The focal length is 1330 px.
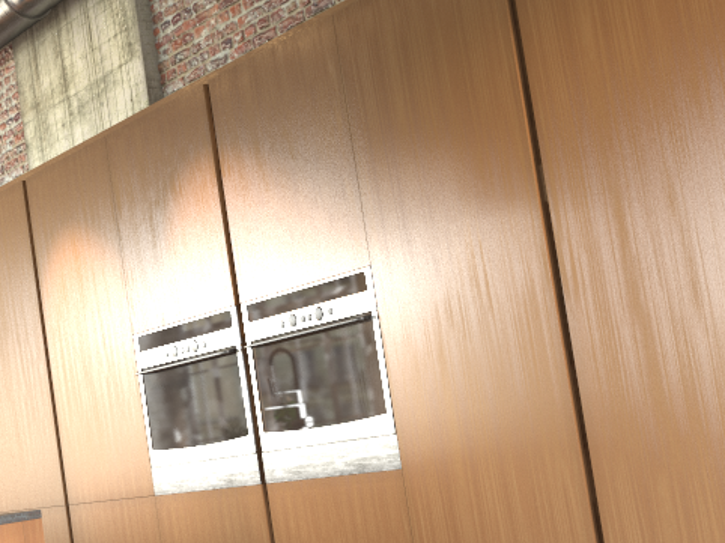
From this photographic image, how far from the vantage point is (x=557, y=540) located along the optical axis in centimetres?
457

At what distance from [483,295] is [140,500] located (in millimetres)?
2517

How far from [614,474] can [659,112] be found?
1163mm

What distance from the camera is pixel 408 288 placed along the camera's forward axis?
5059mm

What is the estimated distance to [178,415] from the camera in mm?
6231

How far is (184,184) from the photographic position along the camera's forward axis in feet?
20.1

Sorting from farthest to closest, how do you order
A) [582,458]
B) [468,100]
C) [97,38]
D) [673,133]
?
[97,38]
[468,100]
[582,458]
[673,133]

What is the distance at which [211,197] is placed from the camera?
19.6ft

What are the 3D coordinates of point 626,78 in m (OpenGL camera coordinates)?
(0.82, 0.60, -4.32)

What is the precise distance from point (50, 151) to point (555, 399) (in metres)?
5.01

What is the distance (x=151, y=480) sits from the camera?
6416 mm

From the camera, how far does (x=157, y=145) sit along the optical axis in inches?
247

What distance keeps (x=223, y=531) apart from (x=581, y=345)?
224 centimetres

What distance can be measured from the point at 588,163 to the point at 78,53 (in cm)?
472

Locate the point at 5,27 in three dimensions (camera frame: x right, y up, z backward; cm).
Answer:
(-225, 154, -835)

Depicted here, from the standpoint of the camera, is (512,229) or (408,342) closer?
(512,229)

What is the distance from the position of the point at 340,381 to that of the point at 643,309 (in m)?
1.48

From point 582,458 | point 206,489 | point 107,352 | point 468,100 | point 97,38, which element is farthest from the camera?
point 97,38

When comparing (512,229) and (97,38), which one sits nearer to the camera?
(512,229)

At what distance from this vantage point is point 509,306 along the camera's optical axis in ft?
15.4

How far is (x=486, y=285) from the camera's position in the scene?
15.7 feet

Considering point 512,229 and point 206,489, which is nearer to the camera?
point 512,229

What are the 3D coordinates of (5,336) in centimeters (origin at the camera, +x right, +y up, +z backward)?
(-204, -37, -749)
